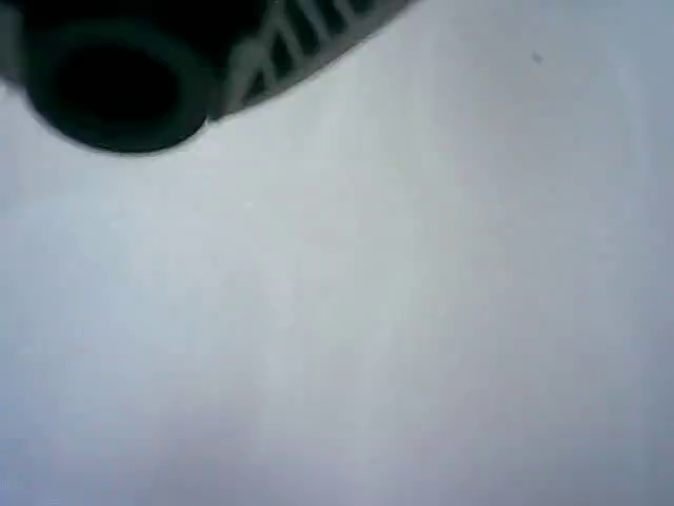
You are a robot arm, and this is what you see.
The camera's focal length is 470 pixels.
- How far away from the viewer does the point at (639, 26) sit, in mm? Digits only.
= 165
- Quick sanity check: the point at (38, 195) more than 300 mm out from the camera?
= no
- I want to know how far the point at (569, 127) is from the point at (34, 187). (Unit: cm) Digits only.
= 20.8
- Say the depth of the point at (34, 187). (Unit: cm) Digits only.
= 18.8
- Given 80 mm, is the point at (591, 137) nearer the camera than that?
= no
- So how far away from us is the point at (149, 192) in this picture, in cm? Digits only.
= 18.9
